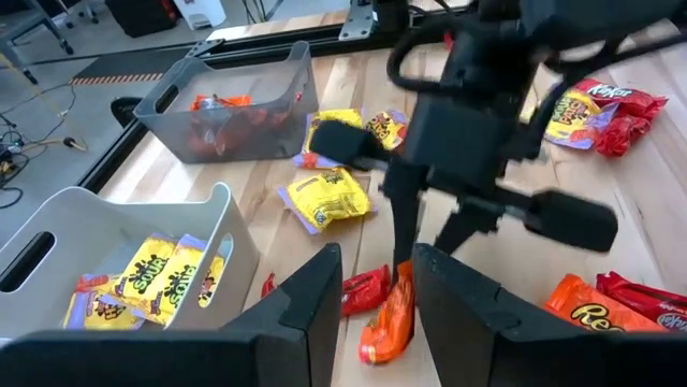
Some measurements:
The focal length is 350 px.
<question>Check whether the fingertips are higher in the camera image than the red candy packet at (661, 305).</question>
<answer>Yes.</answer>
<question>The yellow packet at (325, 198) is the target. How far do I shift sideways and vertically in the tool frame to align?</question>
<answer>The sideways and vertical offset from the gripper's axis to the yellow packet at (325, 198) is 1.2 inches to the left and 2.4 inches down.</answer>
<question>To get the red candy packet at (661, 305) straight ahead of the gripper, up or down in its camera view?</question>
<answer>It has to go down to point at the red candy packet at (661, 305).</answer>
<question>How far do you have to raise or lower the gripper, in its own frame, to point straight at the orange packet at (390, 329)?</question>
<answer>The up/down offset of the orange packet at (390, 329) from the tool axis, in the end effector's frame, is 4.0 inches down.</answer>
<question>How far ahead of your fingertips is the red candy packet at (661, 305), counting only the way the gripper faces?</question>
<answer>Something like 3.2 inches.</answer>
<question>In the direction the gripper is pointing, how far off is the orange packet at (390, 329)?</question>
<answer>Approx. 3.4 inches.</answer>
